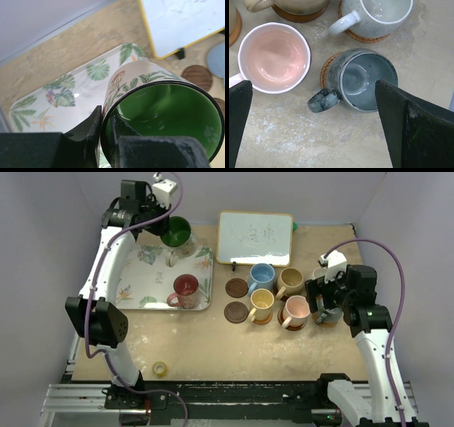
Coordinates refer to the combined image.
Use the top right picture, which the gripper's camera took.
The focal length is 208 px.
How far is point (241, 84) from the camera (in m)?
0.13
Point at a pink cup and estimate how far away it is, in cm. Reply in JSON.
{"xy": [274, 59], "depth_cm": 34.1}
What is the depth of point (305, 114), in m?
0.35
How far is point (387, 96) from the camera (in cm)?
12.5
